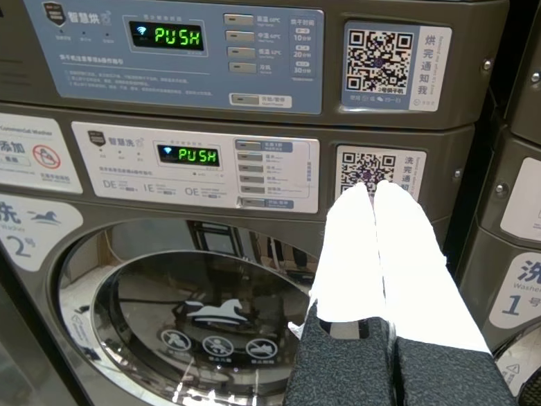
Q1. the camera and the QR sticker located at (367, 170) more than 30 centimetres apart? (yes/no)
A1. Yes

Q2. the camera and pixel (234, 66) more than 20 centimetres apart? (yes/no)
A2. Yes

Q3. the camera and pixel (503, 139) more than 40 centimetres apart? (yes/no)
A3. Yes

